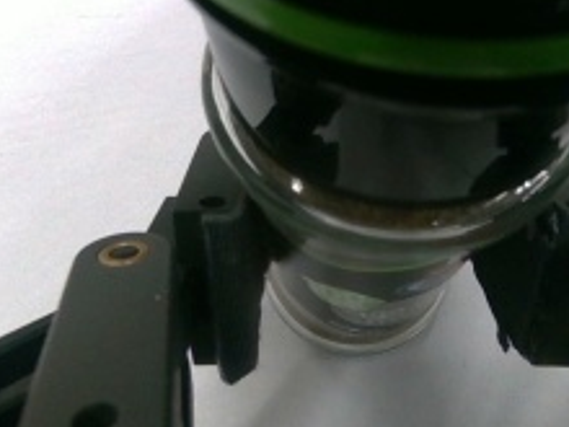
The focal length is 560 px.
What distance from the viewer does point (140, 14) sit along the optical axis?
0.541 feet

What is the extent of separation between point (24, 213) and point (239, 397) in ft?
0.23

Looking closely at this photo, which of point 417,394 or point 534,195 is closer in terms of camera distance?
point 534,195

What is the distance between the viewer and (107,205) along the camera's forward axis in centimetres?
14.3

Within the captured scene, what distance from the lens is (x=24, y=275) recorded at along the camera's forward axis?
0.14 meters

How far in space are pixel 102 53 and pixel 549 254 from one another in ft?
0.45

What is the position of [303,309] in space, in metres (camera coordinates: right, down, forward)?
(0.003, 0.016, 0.096)

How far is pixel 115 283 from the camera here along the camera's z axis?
5.4cm

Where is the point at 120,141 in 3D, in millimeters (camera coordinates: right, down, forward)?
(-42, -19, 150)

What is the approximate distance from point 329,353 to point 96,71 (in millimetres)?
99

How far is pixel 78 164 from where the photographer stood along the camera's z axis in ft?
0.48

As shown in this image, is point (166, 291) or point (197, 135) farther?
point (197, 135)

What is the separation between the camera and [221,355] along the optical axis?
0.07 meters

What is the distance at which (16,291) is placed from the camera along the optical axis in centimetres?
13.6

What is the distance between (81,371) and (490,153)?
0.04 metres

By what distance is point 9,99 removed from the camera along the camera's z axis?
0.513 ft

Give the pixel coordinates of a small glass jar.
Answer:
(365, 298)

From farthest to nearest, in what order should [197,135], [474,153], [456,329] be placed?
[197,135] → [456,329] → [474,153]
